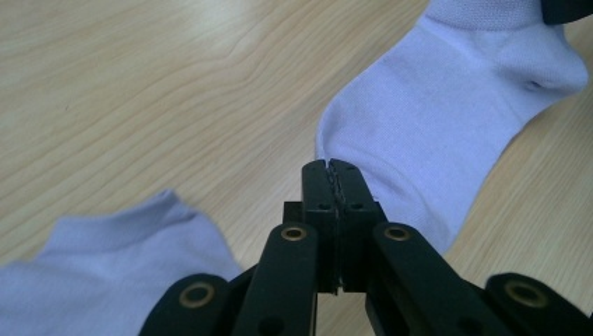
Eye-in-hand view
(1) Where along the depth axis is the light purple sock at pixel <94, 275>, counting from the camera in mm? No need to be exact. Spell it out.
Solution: One hundred thirty-seven millimetres
